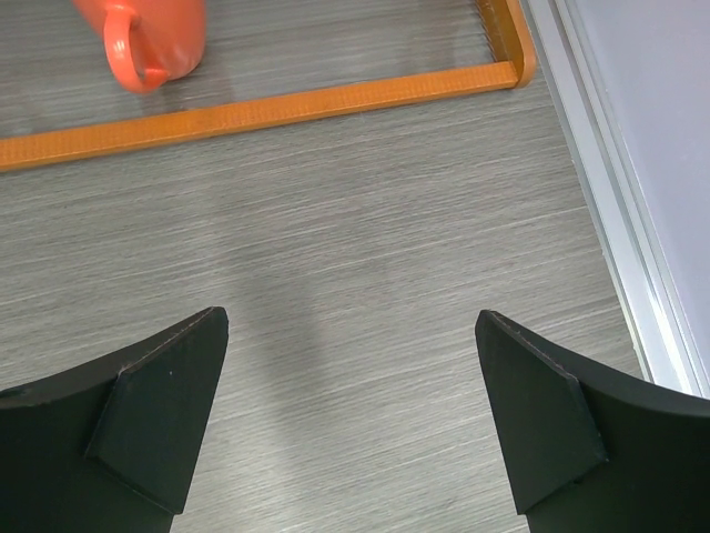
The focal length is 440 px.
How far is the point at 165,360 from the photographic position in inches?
4.03

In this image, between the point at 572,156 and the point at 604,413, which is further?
the point at 572,156

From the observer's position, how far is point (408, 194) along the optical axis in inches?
13.93

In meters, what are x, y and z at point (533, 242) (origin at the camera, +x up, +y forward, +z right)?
(0.019, 0.361, 0.147)

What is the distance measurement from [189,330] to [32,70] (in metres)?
0.340

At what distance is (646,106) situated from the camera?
407 millimetres

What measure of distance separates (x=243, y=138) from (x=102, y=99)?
0.112 m

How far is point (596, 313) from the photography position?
357 mm

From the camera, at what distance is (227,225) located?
0.330 meters

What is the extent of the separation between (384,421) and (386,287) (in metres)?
0.100

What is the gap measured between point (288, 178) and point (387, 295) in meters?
0.121

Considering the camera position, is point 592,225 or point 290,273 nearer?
point 290,273

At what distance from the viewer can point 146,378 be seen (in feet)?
0.307

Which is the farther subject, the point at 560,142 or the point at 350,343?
the point at 560,142

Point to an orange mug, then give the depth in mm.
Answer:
(144, 39), 256 mm

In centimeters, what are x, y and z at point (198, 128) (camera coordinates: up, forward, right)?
(10.3, 32.4, -11.9)

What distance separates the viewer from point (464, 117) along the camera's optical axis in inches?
14.71

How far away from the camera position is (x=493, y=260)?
1.160ft
